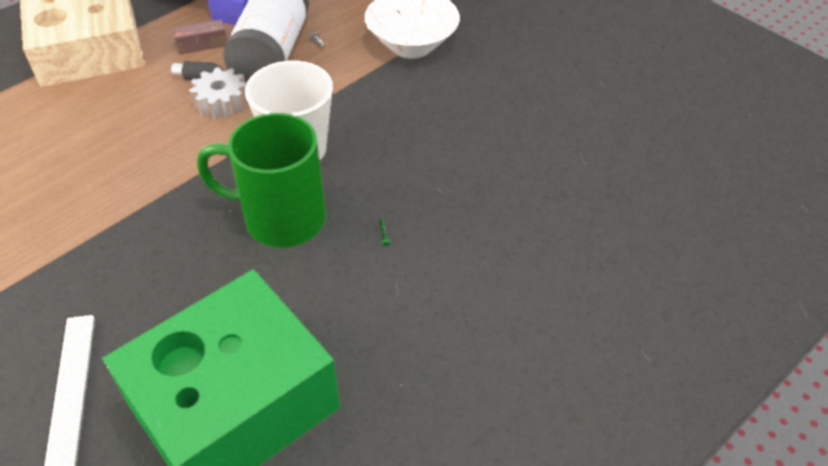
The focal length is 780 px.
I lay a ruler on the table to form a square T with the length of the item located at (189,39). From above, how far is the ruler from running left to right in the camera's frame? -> 71 deg
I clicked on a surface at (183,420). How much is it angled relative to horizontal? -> 0 deg
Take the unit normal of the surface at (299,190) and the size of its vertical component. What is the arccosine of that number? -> 90 deg
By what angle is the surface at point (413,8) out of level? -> 53 deg
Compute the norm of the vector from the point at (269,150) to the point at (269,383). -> 24 cm
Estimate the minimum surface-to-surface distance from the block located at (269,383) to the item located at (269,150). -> 8 cm
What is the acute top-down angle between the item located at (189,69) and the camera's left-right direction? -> 5 deg
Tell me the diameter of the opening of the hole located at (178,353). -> 4 cm
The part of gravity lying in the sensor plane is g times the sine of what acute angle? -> 41 deg
